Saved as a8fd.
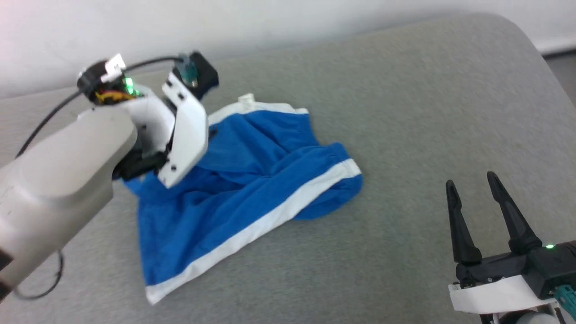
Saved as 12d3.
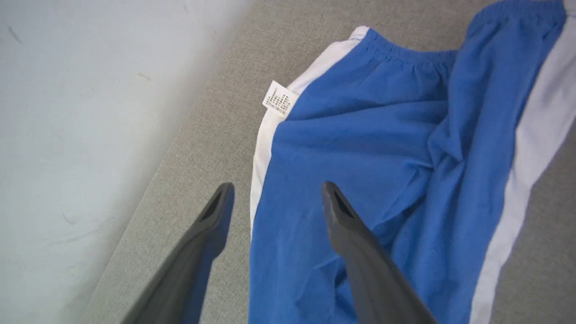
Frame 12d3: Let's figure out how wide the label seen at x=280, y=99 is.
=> approximately 2.3 centimetres
